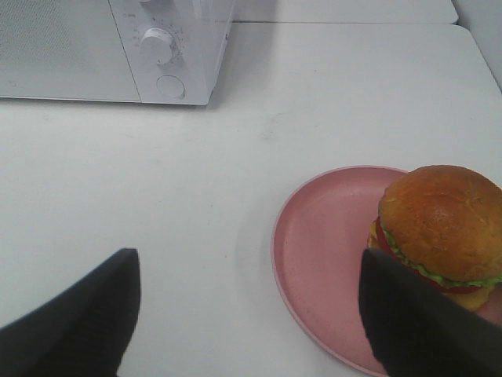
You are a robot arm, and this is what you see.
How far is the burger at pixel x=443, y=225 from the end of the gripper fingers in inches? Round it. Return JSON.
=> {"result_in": 9}
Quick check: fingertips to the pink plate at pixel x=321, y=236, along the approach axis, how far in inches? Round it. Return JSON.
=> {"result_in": 10}
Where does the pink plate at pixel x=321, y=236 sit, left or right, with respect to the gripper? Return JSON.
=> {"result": "right"}
